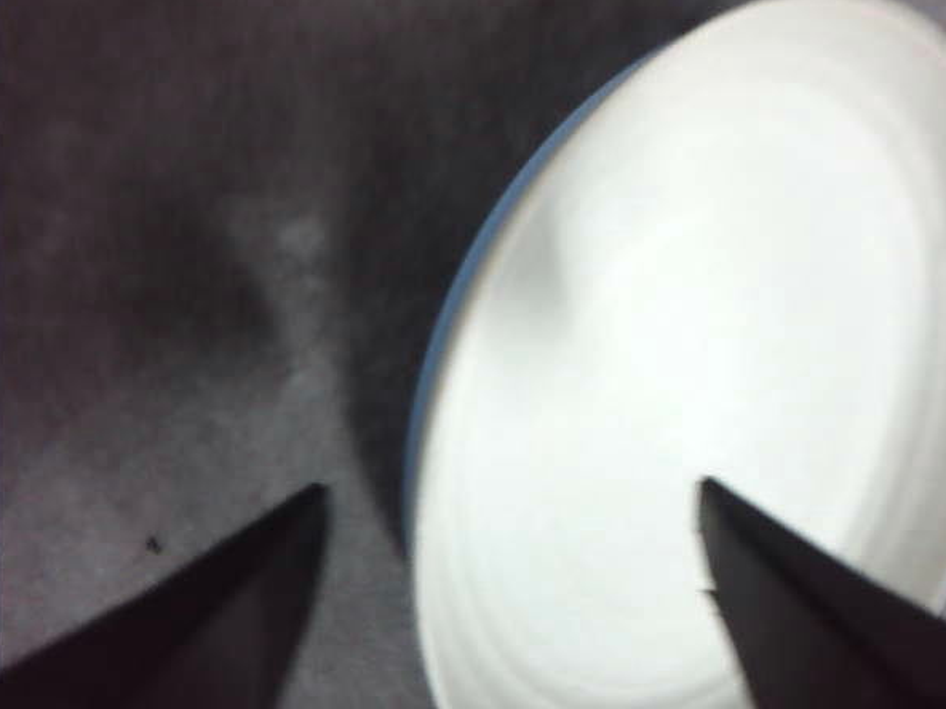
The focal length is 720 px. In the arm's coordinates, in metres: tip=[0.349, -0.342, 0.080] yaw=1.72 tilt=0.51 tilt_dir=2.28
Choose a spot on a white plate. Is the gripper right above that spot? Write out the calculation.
White plate: at (711, 358)
Spot straight below the gripper: (467, 463)
Error right in the image ~ 0.068 m
Error up in the image ~ 0.016 m
Image right, in the arm's axes = (cos(yaw), sin(yaw)) = (cos(1.72), sin(1.72)) = (-0.149, 0.989)
Image up, in the arm's axes = (-sin(yaw), cos(yaw)) = (-0.989, -0.149)
Move = error right * image right + error up * image up = 0.068 * (-0.149, 0.989) + 0.016 * (-0.989, -0.149) = (-0.026, 0.065) m
Goal = tip + move = (0.349, -0.342) + (-0.026, 0.065) = (0.323, -0.277) m
Length of the move = sqrt((-0.026)**2 + 0.065**2) = 0.070 m
Lined up (within 0.02 m)? 0.070 >= 0.02, so no
